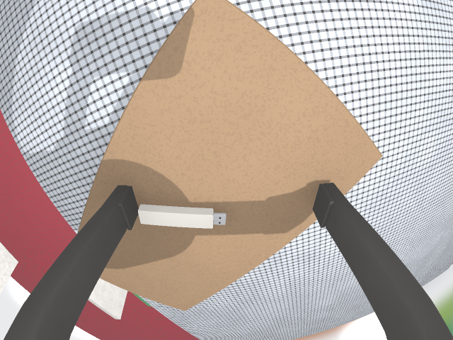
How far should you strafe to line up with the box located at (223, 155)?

0.1 cm to the left

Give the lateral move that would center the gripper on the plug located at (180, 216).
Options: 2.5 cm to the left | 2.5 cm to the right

2.5 cm to the left

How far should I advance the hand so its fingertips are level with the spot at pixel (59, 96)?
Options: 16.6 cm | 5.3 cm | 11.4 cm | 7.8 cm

7.8 cm

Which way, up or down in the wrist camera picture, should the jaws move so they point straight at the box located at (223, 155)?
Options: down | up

up

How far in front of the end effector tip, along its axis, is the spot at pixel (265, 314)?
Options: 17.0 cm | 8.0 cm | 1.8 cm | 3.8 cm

8.0 cm

